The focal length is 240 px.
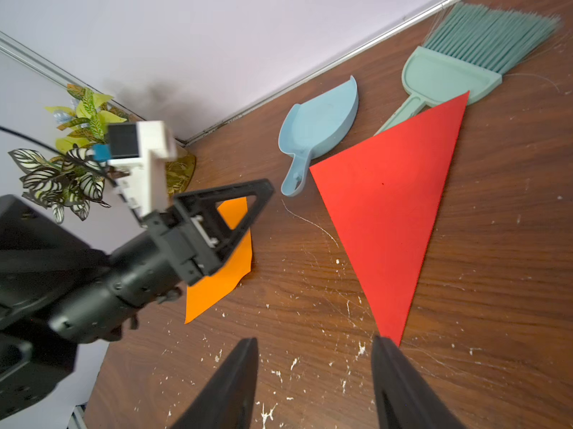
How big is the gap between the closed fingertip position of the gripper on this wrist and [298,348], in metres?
0.215

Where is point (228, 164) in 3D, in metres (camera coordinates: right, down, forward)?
(-0.133, -0.109, 0.579)

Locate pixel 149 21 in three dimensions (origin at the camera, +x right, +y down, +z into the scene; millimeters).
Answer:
(-256, -339, 475)

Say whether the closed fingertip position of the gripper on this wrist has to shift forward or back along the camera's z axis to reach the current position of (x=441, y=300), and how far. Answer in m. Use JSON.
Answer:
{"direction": "forward", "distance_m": 0.112}

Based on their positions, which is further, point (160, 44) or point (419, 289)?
point (160, 44)

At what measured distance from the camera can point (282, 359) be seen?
0.296 m

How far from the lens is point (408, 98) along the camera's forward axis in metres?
0.287

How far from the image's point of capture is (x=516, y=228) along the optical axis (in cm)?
18.7

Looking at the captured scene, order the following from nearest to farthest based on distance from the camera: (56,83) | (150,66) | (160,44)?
(160,44) → (150,66) → (56,83)

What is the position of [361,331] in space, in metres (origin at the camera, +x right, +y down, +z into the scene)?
(0.079, 0.113, 0.244)

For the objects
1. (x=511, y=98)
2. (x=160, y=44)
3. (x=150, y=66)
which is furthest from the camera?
(x=150, y=66)

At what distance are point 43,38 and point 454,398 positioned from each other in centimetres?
92.6

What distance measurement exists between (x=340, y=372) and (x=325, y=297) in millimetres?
73

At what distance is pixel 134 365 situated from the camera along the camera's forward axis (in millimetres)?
535

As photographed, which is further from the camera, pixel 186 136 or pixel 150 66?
pixel 186 136

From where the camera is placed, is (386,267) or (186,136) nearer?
(386,267)

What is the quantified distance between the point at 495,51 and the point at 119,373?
0.840 metres

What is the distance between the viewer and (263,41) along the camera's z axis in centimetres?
44.9

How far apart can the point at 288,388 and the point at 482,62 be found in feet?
1.311

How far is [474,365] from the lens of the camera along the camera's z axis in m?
0.177

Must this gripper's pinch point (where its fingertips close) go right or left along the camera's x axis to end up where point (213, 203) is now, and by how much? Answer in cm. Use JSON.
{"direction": "left", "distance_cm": 7.0}

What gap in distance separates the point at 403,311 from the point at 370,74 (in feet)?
1.075

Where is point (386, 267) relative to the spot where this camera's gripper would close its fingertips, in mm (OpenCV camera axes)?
(94, -1, 140)

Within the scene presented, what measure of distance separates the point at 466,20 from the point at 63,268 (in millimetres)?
465

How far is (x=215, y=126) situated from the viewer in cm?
70.6

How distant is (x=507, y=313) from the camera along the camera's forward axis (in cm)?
17.4

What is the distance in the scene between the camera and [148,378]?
48.4 centimetres
